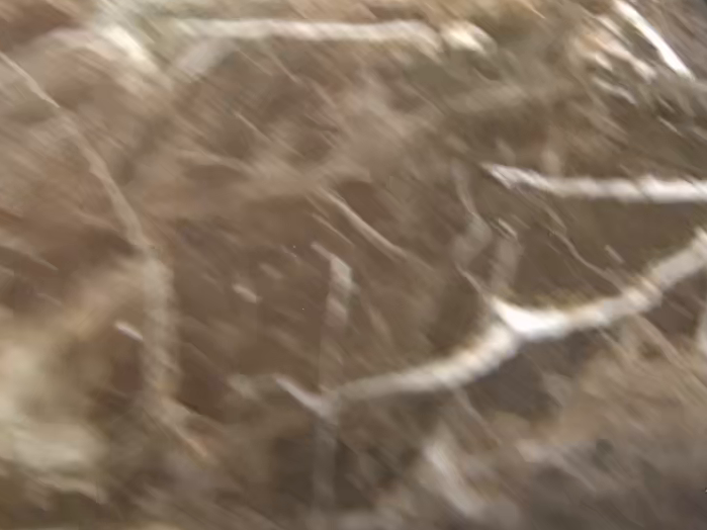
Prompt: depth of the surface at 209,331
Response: About 16.2 cm.

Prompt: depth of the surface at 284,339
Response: About 16.2 cm.

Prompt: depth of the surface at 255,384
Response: About 15.7 cm.

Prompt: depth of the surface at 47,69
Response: About 19.5 cm.

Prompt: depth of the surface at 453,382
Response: About 16.0 cm.

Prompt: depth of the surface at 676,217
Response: About 18.9 cm.

